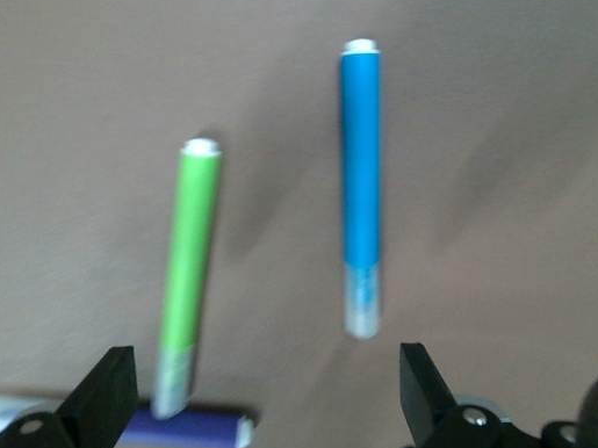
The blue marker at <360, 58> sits 181 mm from the camera.
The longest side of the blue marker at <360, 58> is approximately 136 mm.
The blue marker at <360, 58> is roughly 15 mm across.
